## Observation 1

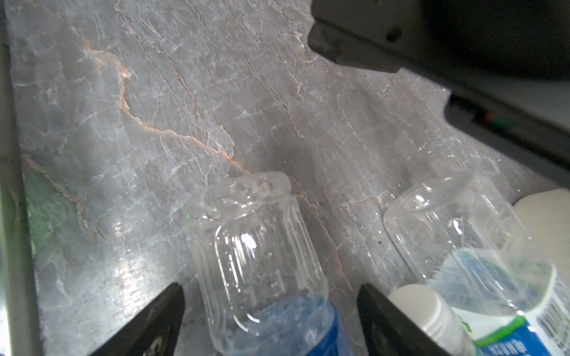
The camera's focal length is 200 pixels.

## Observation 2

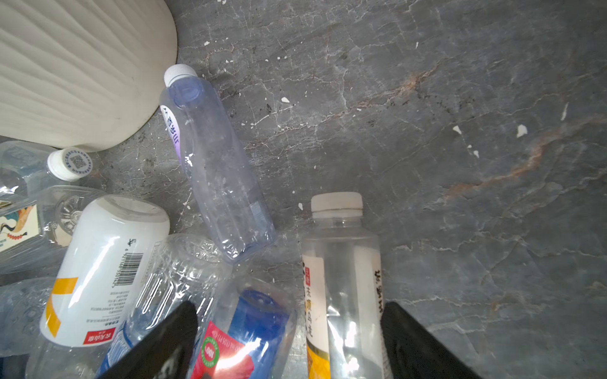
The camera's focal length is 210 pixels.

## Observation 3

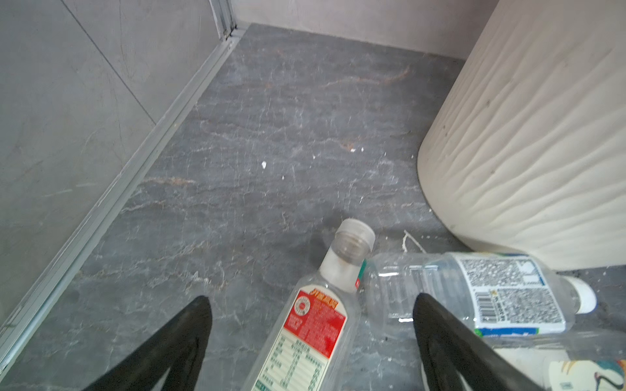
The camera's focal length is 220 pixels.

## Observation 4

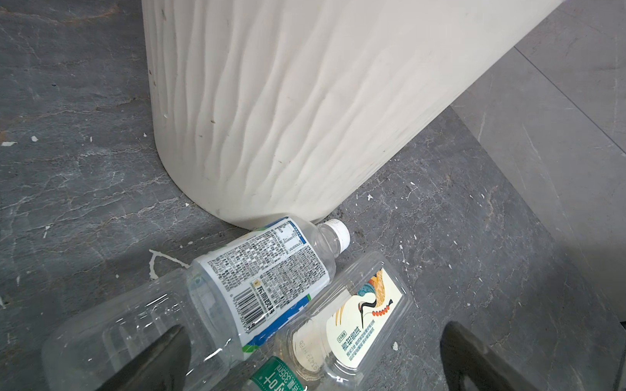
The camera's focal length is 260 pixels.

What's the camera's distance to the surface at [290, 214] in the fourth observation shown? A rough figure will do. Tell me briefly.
The camera is 22 centimetres from the surface at [290, 214] in the fourth observation shown.
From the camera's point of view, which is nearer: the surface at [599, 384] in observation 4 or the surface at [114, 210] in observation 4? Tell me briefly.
It's the surface at [114, 210] in observation 4.
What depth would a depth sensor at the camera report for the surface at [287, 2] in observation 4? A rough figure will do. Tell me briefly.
10 centimetres or so.
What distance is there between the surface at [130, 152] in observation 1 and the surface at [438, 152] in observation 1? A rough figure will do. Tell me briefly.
That's roughly 29 centimetres.
